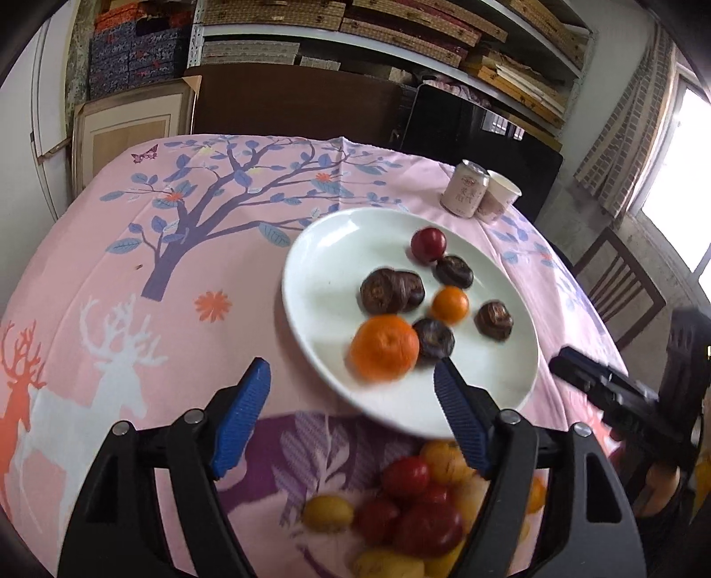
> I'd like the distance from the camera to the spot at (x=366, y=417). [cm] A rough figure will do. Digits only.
18
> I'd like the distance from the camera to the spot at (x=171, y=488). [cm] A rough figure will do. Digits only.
11
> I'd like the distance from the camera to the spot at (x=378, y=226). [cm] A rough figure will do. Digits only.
31
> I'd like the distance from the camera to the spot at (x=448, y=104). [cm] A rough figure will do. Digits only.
88
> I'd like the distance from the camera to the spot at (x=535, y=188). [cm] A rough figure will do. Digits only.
119
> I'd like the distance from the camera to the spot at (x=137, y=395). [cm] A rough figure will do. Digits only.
14
